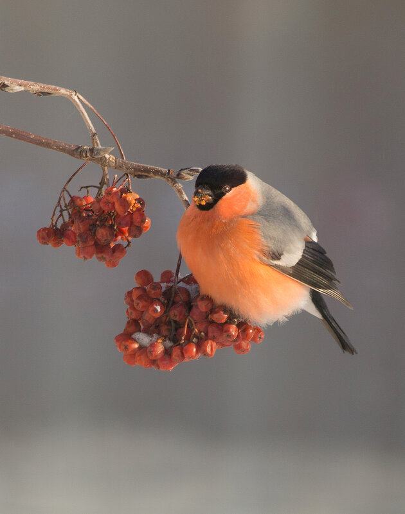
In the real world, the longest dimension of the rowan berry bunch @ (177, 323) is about 7.8 cm.
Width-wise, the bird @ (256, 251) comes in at 7.5 cm.
